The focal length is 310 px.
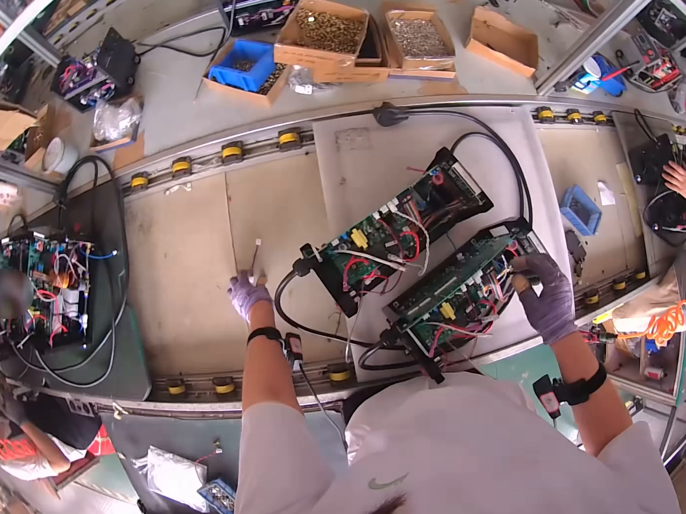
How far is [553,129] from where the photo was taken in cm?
73.0

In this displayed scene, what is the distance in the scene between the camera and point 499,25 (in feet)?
2.209

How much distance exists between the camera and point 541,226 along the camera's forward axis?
638 mm

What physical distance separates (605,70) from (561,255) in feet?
2.448

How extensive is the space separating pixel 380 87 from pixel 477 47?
1.066 feet

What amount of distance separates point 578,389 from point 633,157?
1.001m

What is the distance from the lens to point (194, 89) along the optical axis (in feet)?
2.120

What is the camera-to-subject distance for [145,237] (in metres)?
0.739

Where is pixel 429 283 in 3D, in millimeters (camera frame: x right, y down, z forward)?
(176, 54, 602)

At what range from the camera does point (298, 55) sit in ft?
1.734

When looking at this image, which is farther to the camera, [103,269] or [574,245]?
[574,245]

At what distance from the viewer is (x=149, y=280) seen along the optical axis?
0.735 metres

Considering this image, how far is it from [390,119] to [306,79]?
0.760 feet

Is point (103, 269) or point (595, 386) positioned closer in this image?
point (595, 386)

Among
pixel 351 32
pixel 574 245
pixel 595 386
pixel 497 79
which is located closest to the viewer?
pixel 595 386

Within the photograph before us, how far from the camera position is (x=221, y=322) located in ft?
2.300

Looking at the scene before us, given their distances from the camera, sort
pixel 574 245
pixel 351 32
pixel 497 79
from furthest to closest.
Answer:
pixel 574 245 > pixel 497 79 > pixel 351 32

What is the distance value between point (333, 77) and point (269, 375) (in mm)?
615

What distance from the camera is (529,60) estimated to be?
650 mm

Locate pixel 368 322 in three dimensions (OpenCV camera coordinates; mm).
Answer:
(54, 140, 638)

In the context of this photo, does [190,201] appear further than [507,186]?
Yes

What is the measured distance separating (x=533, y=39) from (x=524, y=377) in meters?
1.635

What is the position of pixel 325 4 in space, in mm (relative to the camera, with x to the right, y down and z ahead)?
(-51, -635, 570)
